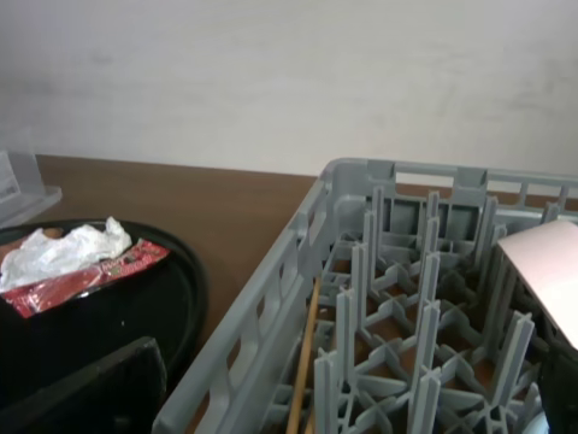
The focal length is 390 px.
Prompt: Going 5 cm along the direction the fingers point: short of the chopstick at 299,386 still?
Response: yes

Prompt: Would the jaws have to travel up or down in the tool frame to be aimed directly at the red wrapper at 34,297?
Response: down

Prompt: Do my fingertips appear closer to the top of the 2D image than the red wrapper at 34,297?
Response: no

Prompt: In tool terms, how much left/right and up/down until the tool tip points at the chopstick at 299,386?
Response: 3.3 cm left; 14.8 cm down

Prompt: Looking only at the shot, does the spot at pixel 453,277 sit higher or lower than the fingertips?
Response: higher

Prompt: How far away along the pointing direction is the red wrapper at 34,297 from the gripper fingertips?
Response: 21.4 cm

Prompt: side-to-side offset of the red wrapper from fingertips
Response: 28.3 cm left

